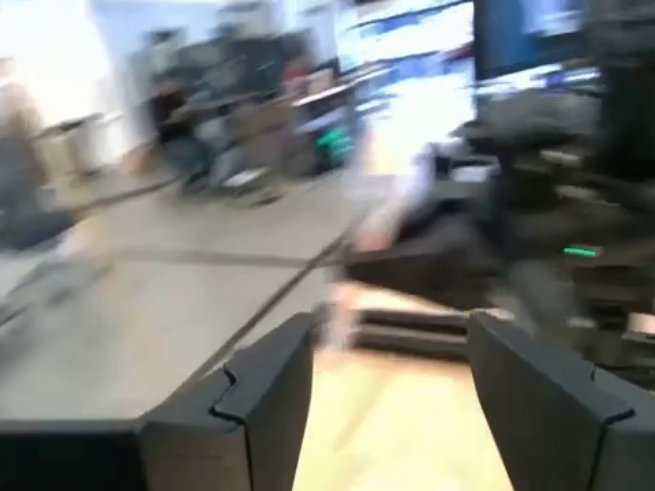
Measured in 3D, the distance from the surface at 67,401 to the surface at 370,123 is 3.85 m.
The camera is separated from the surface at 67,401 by 2.01 m.
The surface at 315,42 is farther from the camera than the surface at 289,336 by 4.40 m.
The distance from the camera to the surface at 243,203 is 4.38 m.
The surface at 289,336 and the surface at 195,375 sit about 2.07 m from each other.
